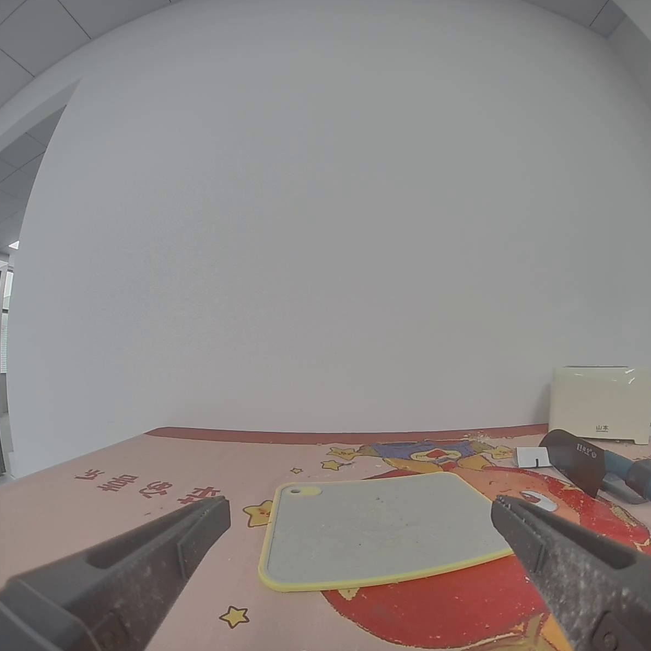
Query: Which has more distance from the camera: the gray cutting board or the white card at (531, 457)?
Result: the white card
